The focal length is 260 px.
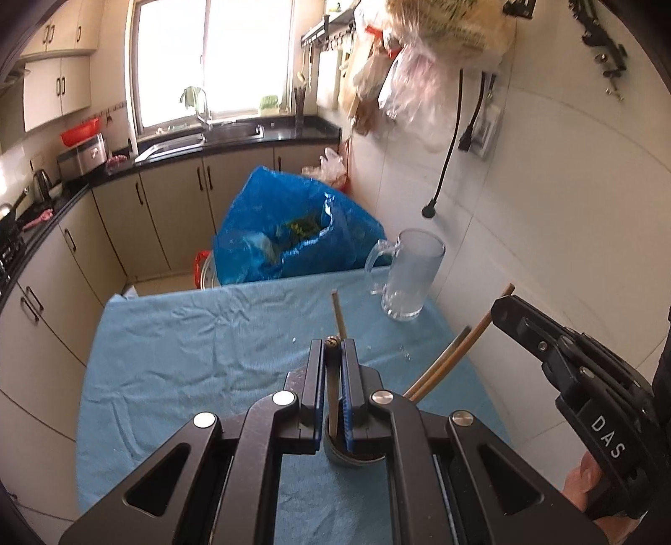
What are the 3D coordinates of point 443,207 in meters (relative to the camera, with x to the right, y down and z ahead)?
(0.274, -0.181, 0.580)

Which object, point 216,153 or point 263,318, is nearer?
point 263,318

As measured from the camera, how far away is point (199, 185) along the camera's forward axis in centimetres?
115.9

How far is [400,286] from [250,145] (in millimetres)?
1103

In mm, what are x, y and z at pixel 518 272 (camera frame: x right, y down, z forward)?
(349, -14, 392)

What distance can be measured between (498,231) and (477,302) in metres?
0.17

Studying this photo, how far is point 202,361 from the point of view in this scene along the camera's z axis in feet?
1.20

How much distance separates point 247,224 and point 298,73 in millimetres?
1300

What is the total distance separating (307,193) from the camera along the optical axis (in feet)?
2.31

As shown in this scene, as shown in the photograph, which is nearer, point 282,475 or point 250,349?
point 282,475

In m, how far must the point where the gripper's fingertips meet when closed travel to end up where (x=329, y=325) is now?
0.32

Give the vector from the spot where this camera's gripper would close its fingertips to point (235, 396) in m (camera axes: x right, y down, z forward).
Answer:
(-0.143, 0.136, 0.201)

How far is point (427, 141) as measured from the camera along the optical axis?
483 mm

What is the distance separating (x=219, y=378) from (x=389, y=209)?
746 millimetres

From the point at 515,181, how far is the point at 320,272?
459mm

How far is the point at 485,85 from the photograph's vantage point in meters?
0.33

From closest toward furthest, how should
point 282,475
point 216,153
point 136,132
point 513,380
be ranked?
1. point 282,475
2. point 513,380
3. point 216,153
4. point 136,132

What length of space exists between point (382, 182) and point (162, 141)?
1531mm

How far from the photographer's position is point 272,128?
1363 mm

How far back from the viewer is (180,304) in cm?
44.1

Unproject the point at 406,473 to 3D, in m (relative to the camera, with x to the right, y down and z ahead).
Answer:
(0.018, 0.047, 0.048)

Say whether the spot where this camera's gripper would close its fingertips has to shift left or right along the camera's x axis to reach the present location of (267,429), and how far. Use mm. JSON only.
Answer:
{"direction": "left", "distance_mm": 19}

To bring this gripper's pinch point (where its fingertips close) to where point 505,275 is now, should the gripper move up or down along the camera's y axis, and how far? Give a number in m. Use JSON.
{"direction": "up", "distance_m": 0.044}

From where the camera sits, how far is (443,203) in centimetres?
57.8

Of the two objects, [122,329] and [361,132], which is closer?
[122,329]

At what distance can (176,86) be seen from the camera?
3.794 feet

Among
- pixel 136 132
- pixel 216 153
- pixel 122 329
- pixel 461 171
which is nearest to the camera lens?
pixel 122 329
